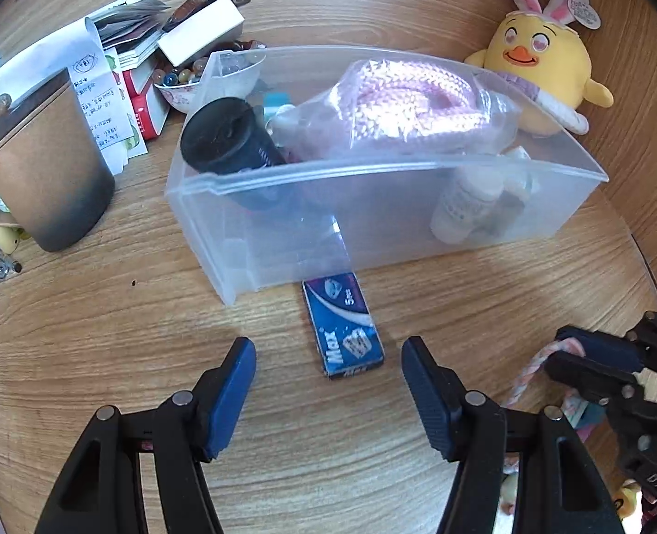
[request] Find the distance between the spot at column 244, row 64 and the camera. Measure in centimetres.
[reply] Roughly 16.2 centimetres
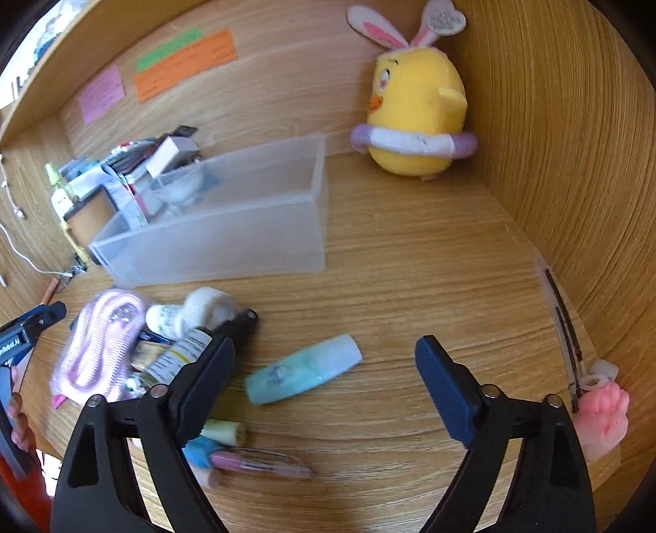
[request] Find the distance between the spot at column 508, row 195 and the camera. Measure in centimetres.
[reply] Roughly 21.8 centimetres
